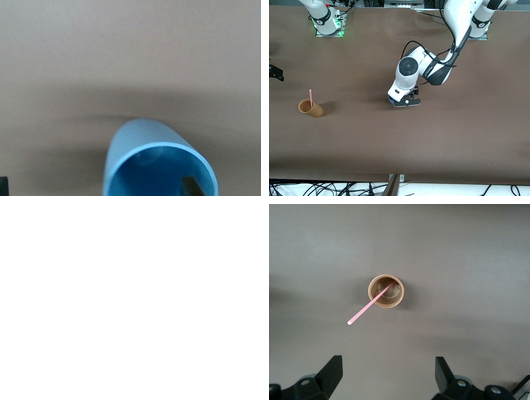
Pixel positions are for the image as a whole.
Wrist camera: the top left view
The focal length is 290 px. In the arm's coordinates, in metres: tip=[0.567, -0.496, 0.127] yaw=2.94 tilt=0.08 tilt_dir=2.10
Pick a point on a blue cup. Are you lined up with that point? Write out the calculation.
Blue cup: at (158, 188)
Where the gripper would land: (95, 116)
Offset right in the picture ≈ 0.055 m
Offset up in the picture ≈ -0.056 m
Picture right, in the arm's axes = (cos(yaw), sin(yaw)) = (cos(2.94), sin(2.94)) = (-0.980, 0.200)
Picture up, in the arm's axes = (-sin(yaw), cos(yaw)) = (-0.200, -0.980)
Move = offset right × picture right + offset up × picture up = 0.055 × (-0.980, 0.200) + (-0.056) × (-0.200, -0.980) = (-0.043, 0.066) m
Goal = tip + move = (0.567, -0.496) + (-0.043, 0.066) = (0.524, -0.430) m
Distance to move = √((-0.043)² + 0.066²) = 0.079 m
Lined up (within 0.02 m)? 0.079 ≥ 0.02, so no
